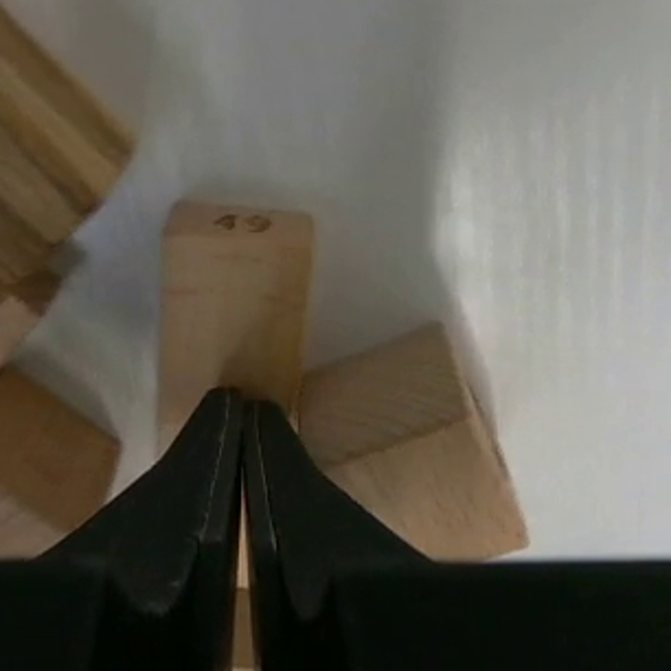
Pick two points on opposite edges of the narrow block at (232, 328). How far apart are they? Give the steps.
Actual size ~ 2.4 cm
Edge pixels: (158, 326), (307, 330)
Size in pixels = sqrt((307 - 158)**2 + (330 - 326)**2) = 149 px
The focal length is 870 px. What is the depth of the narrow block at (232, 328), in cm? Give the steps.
Distance from the camera = focal length * actual size / size in pixels = 870 * 2.4 / 149 = 14.0 cm
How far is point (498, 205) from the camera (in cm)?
14.4
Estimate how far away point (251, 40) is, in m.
0.14
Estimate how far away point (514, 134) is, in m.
0.14
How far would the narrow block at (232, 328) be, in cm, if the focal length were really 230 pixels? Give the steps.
Distance from the camera = focal length * actual size / size in pixels = 230 * 2.4 / 149 = 3.7 cm
